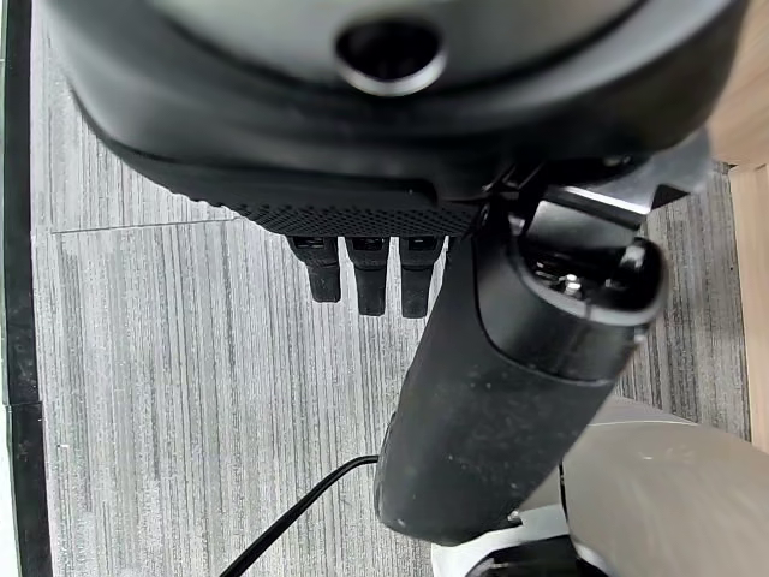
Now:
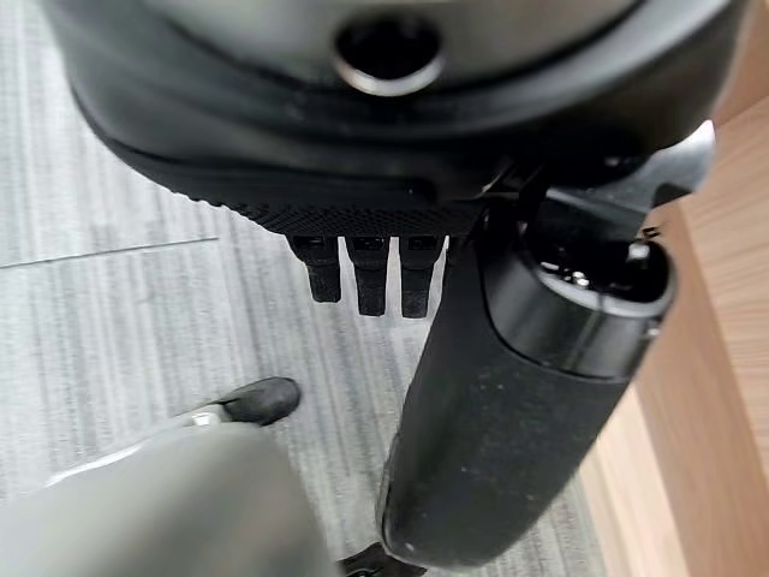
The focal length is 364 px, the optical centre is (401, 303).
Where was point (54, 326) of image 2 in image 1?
[273, 270]
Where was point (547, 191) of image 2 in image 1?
on the gripper
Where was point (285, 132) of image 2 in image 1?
on the gripper
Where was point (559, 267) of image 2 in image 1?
on the gripper
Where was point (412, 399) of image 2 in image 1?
on the gripper
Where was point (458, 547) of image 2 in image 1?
on the gripper
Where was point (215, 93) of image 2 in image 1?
on the gripper
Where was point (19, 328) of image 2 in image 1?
[247, 269]
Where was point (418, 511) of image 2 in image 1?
on the gripper
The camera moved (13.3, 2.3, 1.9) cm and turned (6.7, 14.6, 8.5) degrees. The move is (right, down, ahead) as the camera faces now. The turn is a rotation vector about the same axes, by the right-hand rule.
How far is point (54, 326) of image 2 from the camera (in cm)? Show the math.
Match in image 1: (273, 270)
Lens distortion: small
With the camera's turn undone = (273, 270) rotated by (-6.7, -14.6, -8.5) degrees = (155, 341)
Parallax in x = 155 - 54 = 101 px
Pixels from centre = 155 - 401 = -246 px
Depth = (focal length · move right - pixels from centre · move ahead) / parallax = (364 · 13.3 - (-246) · 1.9) / 101 = (4841.2 - (-467.4)) / 101 = 5308.6 / 101 = 52.6 cm
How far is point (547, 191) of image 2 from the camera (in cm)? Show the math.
Match in image 1: it moves with the camera, so can't triangulate
Depth ≈ 5.5 cm
